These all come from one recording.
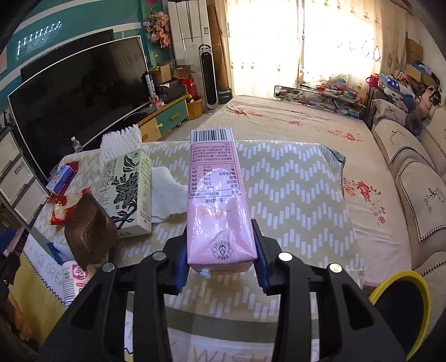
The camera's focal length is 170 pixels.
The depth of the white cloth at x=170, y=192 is 206 mm.
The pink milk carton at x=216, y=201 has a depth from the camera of 106 mm.
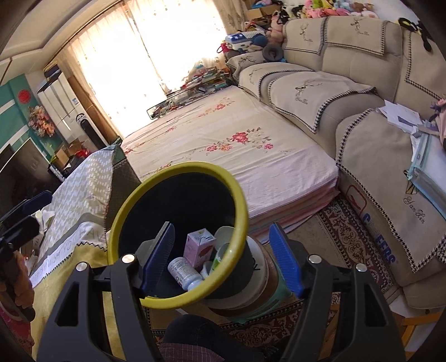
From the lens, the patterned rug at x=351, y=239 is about 626 mm away.
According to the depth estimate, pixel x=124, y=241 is 249 mm from the camera.
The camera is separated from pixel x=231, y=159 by 1016 mm.
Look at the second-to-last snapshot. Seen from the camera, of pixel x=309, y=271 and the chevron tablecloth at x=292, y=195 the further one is the chevron tablecloth at x=292, y=195.
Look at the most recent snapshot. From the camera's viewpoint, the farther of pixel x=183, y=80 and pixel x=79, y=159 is pixel x=183, y=80.
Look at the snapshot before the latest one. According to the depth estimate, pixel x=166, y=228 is 196 mm from the camera.
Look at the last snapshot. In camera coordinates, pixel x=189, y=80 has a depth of 2233 mm.
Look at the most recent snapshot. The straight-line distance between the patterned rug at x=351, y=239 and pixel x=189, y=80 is 2672 mm.
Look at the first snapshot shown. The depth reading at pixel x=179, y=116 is 1830 mm.
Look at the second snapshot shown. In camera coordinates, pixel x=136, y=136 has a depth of 2079 mm.
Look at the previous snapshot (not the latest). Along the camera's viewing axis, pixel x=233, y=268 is 95 mm out.
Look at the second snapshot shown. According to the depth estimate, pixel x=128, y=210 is 274 mm from the camera.
